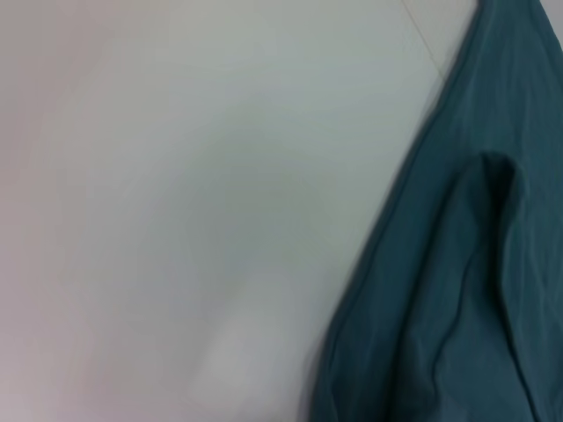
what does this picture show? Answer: it shows a folded, dark blue-green cloth next to a smooth, pale, empty surface.
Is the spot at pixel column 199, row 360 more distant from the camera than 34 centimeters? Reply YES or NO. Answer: NO
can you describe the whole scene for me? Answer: a dark teal piece of fabric with some folds in it runs down the right side of the view. the rest is a plain, pale surface with a soft greyish and pinkish tint, and a thin line shows on it near the top. the picture is a bit blurry and no gripper can be made out.
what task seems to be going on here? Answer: it's not clear, but it may involve handling or folding the dark teal cloth.
